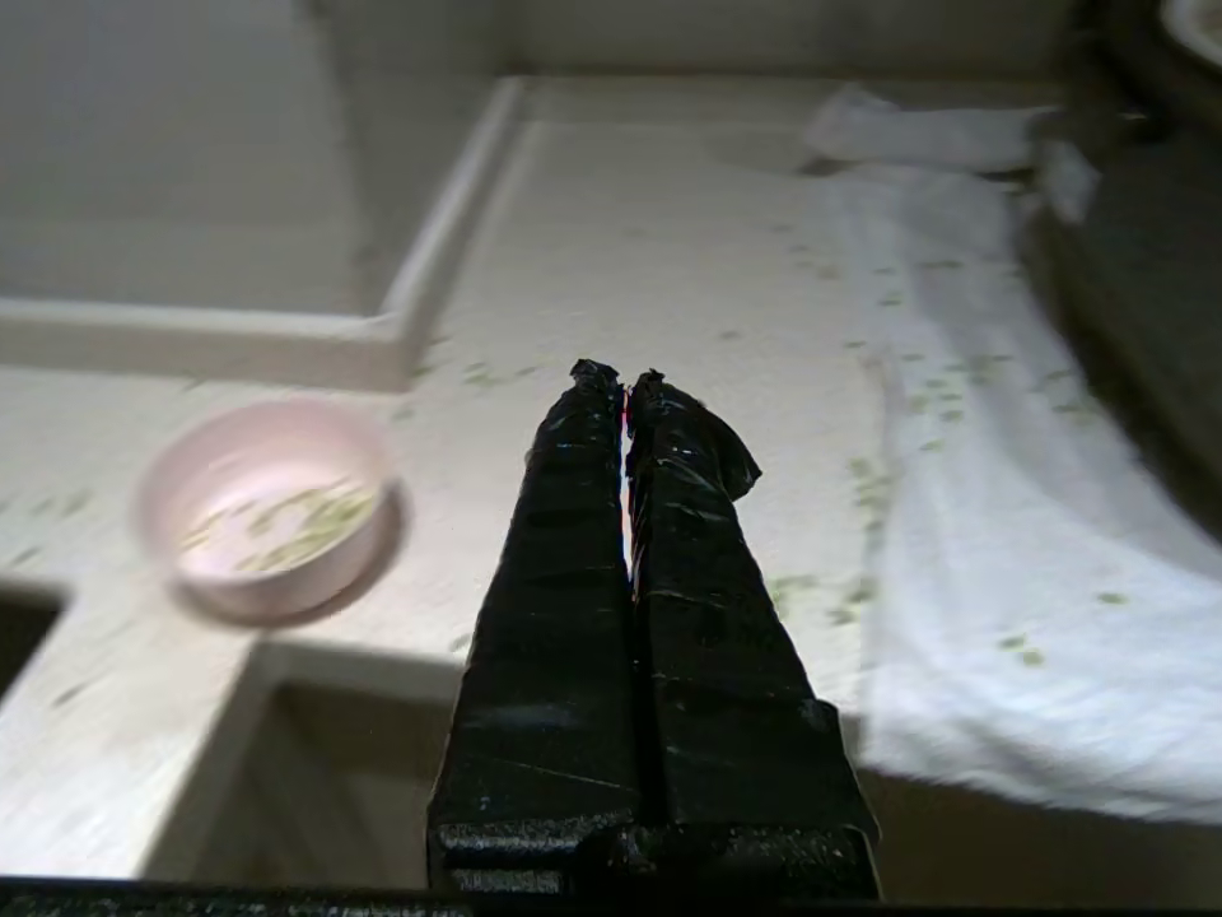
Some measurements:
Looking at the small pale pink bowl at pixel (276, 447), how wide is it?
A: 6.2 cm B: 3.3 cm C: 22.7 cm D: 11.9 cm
D
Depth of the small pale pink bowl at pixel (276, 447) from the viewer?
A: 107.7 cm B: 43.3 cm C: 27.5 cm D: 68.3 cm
B
